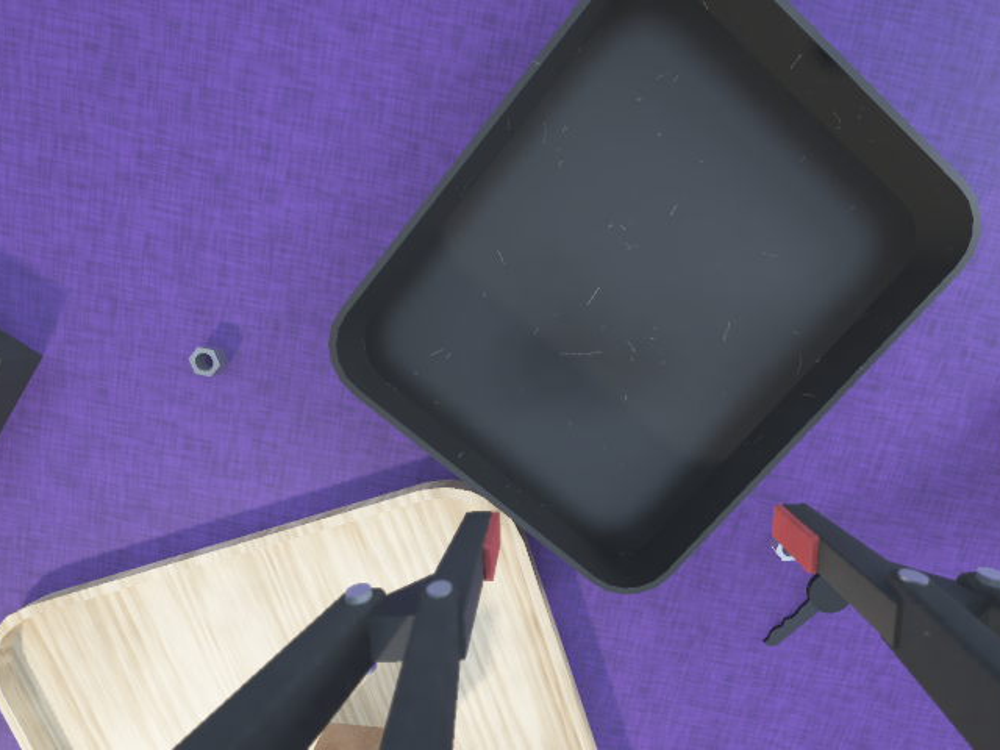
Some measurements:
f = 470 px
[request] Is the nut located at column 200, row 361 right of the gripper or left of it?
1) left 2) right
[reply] 1)
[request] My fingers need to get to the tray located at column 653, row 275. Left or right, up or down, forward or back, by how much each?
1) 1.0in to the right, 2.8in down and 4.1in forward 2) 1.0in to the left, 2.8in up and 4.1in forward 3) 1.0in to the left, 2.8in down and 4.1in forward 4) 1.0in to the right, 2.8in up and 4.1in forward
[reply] 4)
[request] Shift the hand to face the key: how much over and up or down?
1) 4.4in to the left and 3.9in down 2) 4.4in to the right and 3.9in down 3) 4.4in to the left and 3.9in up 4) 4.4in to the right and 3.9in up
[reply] 2)
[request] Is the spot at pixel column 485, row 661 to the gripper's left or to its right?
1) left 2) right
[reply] 1)
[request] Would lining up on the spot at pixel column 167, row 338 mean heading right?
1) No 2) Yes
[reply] 1)
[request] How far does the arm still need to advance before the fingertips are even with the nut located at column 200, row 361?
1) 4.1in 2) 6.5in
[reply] 1)
